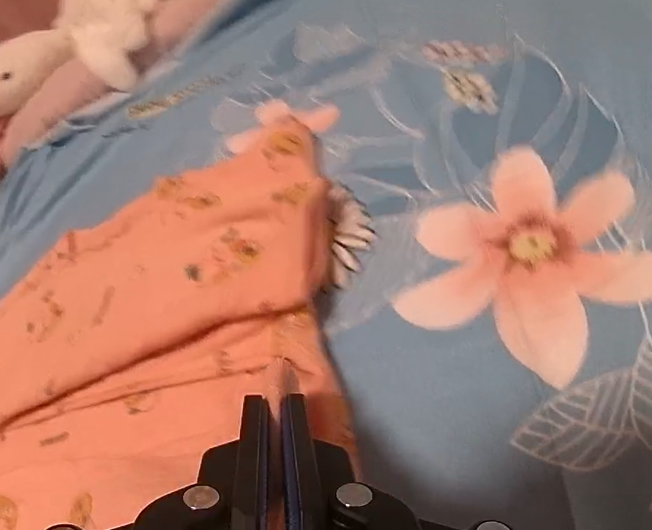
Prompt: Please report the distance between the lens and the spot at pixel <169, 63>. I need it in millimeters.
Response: I'd estimate 510 mm.

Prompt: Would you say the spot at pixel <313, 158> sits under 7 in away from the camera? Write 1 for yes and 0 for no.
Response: 0

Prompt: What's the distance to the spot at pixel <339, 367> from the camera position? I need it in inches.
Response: Around 7.0 in.

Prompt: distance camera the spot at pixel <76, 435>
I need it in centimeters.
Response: Roughly 21.2 cm.

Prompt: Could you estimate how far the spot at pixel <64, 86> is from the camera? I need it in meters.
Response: Looks like 0.576 m.

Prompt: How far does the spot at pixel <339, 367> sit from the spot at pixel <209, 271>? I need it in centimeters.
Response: 9.6 cm or so.

